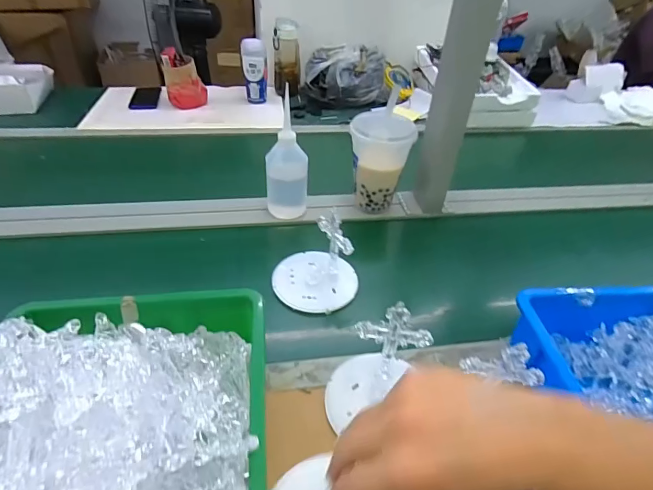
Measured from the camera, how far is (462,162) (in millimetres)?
1311

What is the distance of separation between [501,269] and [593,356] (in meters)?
0.966

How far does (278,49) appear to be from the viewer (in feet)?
3.756

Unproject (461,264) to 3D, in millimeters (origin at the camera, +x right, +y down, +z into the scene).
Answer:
(488, 69, 1466)

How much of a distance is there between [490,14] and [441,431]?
58.5cm

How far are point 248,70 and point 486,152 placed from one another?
0.752m

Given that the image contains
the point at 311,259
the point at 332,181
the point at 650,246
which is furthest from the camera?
the point at 650,246

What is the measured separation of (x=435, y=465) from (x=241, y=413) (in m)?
0.231

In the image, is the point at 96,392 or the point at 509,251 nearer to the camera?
the point at 96,392

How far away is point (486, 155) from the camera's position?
4.177ft

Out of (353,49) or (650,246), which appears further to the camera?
(650,246)

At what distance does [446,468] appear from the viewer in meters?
0.191

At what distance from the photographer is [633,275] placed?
1368 millimetres

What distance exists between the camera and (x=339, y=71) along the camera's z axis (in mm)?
1122

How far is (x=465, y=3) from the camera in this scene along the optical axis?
58.5 cm

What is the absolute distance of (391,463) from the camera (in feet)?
0.647

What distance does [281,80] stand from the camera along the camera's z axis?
1211 mm

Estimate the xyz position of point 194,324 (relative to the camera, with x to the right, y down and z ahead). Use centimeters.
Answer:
(-16.0, 9.7, 49.0)

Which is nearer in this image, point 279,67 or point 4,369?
point 4,369

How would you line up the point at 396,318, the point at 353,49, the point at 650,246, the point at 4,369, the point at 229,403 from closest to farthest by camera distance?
the point at 4,369 < the point at 229,403 < the point at 396,318 < the point at 353,49 < the point at 650,246

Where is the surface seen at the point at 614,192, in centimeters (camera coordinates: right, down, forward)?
(77.3, -14.0, 108.7)

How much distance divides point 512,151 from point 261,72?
0.788 metres

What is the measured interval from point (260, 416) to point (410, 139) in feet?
1.659
